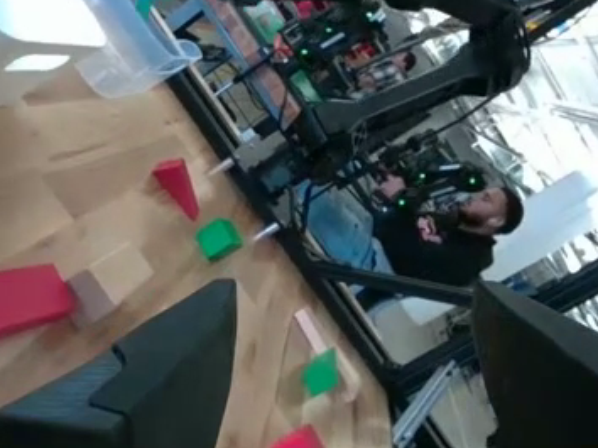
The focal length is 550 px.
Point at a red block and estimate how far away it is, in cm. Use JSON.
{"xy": [4, 301], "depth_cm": 26.9}
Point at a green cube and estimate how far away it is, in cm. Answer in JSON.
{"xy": [218, 235], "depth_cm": 54.4}
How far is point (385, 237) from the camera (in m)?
2.187
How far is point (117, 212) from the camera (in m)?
0.439
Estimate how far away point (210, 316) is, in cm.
8.6
